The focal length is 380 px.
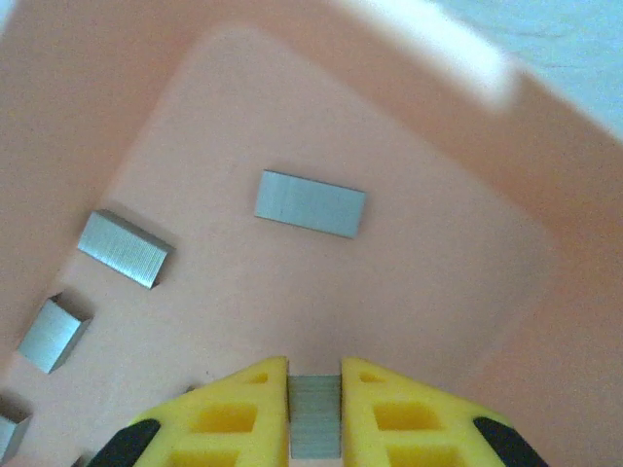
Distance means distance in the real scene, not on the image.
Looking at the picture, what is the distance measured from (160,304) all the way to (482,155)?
95 mm

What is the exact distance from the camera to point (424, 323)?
0.345 feet

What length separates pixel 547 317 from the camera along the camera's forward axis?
9.7 centimetres

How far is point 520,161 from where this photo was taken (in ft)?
0.248

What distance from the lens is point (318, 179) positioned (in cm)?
10.2

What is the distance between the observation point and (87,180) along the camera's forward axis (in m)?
0.099

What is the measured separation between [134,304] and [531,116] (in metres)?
0.109

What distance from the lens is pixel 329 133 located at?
100 millimetres

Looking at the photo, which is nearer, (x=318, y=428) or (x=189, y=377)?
(x=318, y=428)

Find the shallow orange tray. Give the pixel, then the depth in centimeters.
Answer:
(438, 321), 10.5 centimeters

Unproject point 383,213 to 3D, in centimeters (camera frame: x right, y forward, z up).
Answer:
(2.0, 10.2, 0.6)

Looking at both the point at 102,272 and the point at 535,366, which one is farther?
the point at 102,272

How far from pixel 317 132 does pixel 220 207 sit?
0.033 metres

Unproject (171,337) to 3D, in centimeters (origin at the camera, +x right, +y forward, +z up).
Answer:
(-4.0, 11.3, -3.0)

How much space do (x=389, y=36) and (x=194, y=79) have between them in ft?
0.193

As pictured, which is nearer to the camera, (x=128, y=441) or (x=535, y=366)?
(x=128, y=441)

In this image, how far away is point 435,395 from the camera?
0.232 feet

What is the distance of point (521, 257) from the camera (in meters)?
0.100

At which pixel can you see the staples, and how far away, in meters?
(313, 429), 0.089 meters
